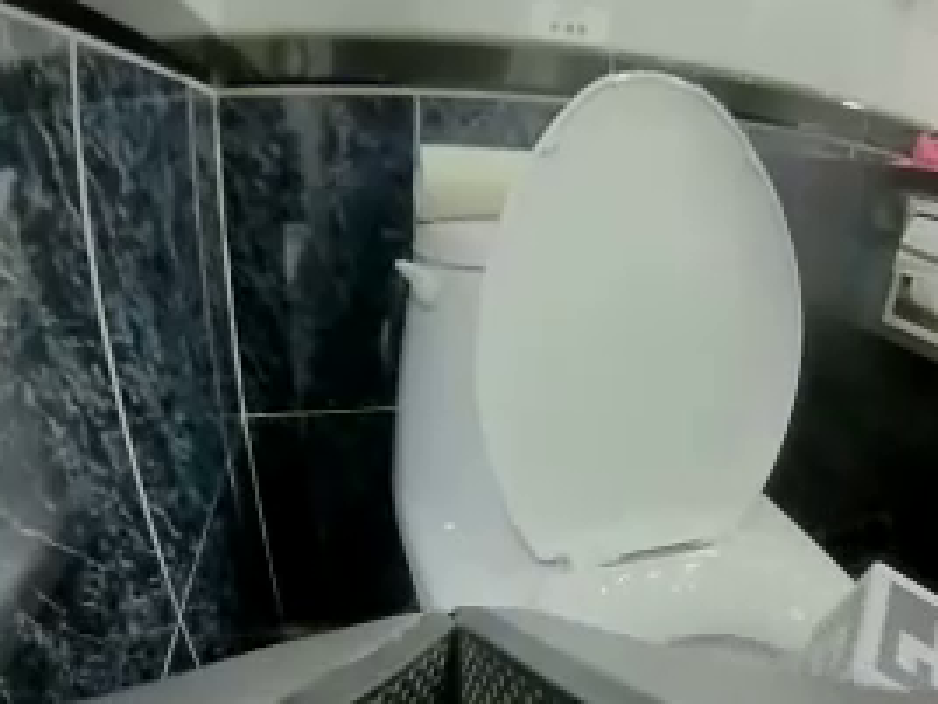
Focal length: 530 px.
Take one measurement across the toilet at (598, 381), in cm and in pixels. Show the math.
Actual size ≈ 42.8 cm
Edge pixels: (402, 416), (798, 347)
Apparent size = √((798 − 402)² + (416 − 347)²) = 402 px
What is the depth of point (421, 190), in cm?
55.6
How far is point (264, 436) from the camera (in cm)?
68.6
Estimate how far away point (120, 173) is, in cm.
29.4
